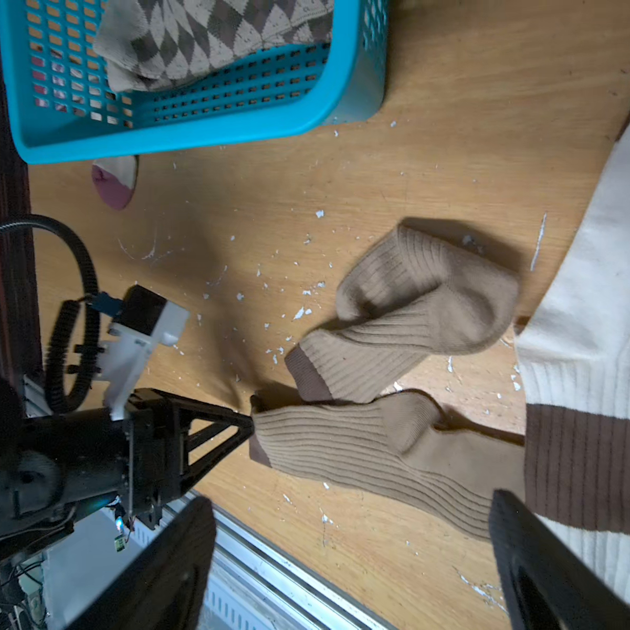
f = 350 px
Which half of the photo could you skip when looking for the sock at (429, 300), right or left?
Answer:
left
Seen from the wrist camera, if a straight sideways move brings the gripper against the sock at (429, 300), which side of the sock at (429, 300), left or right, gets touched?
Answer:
left
